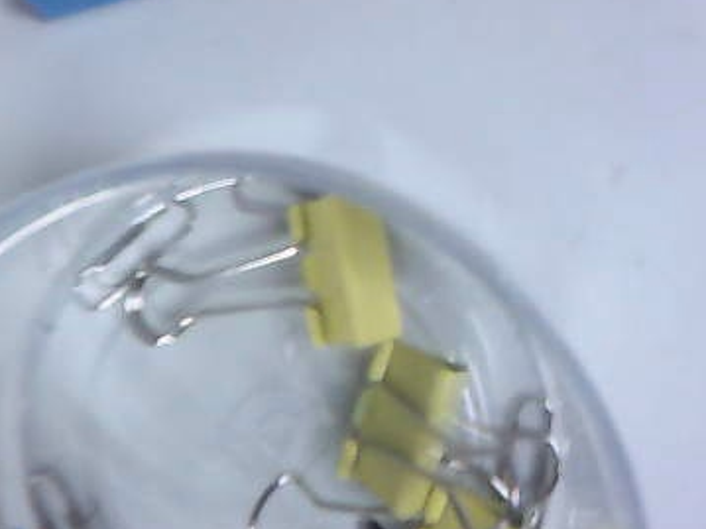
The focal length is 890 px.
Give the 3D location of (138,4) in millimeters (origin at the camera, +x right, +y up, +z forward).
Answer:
(-41, 49, 164)

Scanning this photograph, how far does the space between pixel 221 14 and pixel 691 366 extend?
0.345 feet

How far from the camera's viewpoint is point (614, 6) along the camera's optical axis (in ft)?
0.526

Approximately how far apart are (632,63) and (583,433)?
6.6 cm

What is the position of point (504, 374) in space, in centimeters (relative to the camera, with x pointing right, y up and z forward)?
(2.7, -2.0, 16.4)

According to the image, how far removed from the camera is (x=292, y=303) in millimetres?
166

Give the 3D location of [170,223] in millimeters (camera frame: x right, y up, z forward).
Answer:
(-34, 8, 166)

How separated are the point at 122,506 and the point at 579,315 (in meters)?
0.091

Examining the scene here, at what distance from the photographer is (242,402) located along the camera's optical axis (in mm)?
167

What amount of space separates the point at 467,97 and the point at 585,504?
0.246ft

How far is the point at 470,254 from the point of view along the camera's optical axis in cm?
16.4

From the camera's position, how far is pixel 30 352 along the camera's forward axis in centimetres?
16.8

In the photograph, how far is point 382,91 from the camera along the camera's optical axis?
16.3 centimetres

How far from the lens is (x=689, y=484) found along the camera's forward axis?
0.538 feet

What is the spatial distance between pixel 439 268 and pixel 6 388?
85 millimetres

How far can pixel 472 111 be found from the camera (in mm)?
162

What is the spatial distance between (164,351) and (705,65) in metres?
0.110

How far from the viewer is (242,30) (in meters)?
0.164
